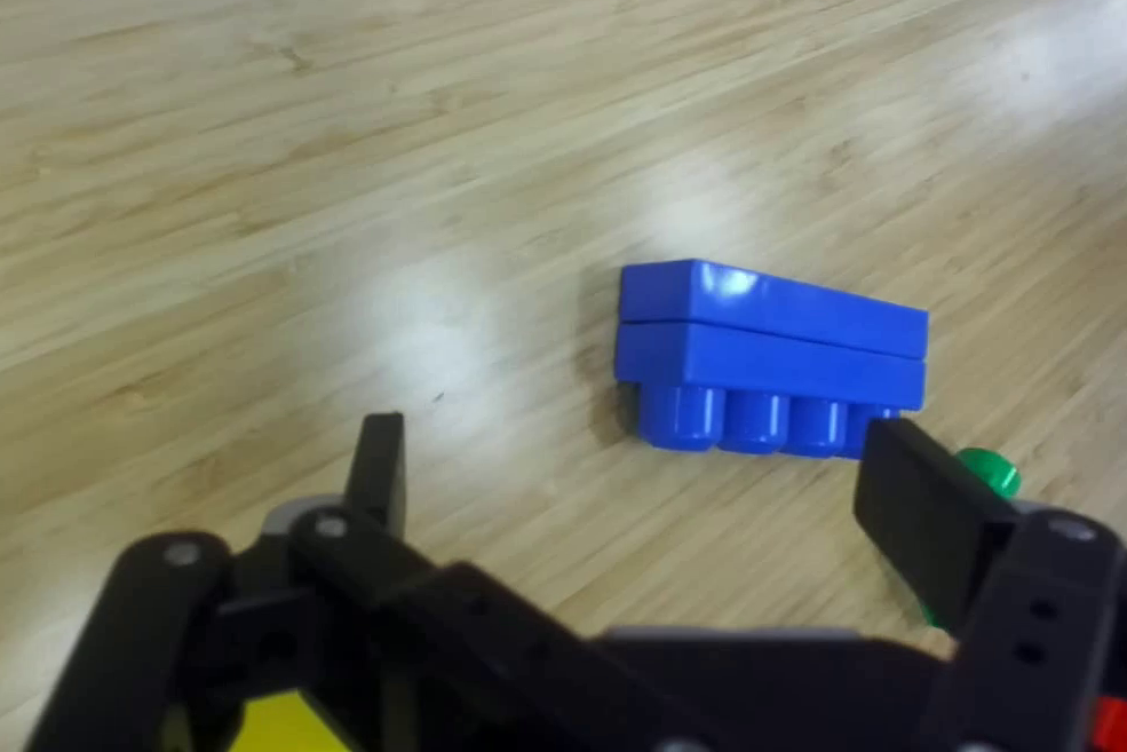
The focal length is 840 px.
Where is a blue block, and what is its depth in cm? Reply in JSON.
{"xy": [687, 290], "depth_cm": 25.9}
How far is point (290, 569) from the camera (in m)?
0.110
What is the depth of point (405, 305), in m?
0.236
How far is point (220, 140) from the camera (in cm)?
20.9
